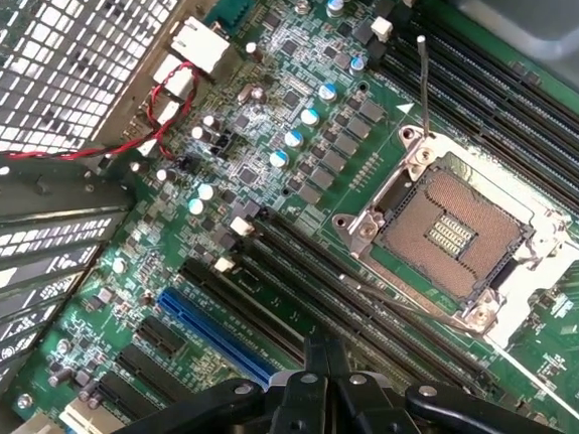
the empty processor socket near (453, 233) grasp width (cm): 5.8
